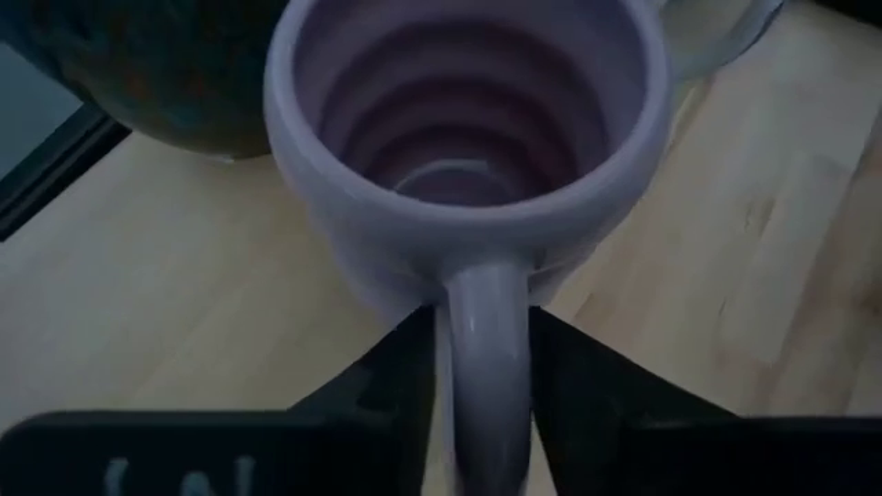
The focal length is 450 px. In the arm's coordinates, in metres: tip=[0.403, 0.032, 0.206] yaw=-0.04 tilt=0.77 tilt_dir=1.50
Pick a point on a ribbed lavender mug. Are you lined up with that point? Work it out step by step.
Ribbed lavender mug: at (462, 164)
Where the gripper would land if it went straight down: (485, 329)
Offset right in the image: about -0.002 m
Offset up in the image: about 0.070 m
Image right, in the arm's axes = (cos(yaw), sin(yaw)) = (cos(-0.04), sin(-0.04)) = (0.999, -0.040)
Image up, in the arm's axes = (-sin(yaw), cos(yaw)) = (0.040, 0.999)
Move = offset right * image right + offset up * image up = -0.002 * (0.999, -0.040) + 0.070 * (0.040, 0.999) = (0.001, 0.070) m
Goal = tip + move = (0.403, 0.032) + (0.001, 0.070) = (0.404, 0.102) m
Distance to move = sqrt(0.001^2 + 0.070^2) = 0.070 m
Lined up (within 0.02 m)? 0.070 >= 0.02, so no
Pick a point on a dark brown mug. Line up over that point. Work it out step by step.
Dark brown mug: at (164, 69)
Where the gripper would land if it went straight down: (485, 329)
Offset right in the image: about -0.085 m
Offset up in the image: about 0.067 m
Image right, in the arm's axes = (cos(yaw), sin(yaw)) = (cos(-0.04), sin(-0.04)) = (0.999, -0.040)
Image up, in the arm's axes = (-sin(yaw), cos(yaw)) = (0.040, 0.999)
Move = offset right * image right + offset up * image up = -0.085 * (0.999, -0.040) + 0.067 * (0.040, 0.999) = (-0.082, 0.070) m
Goal = tip + move = (0.403, 0.032) + (-0.082, 0.070) = (0.321, 0.102) m
Distance to move = sqrt((-0.082)^2 + 0.070^2) = 0.108 m
Lined up to begin with (within 0.02 m)? 0.108 >= 0.02, so no
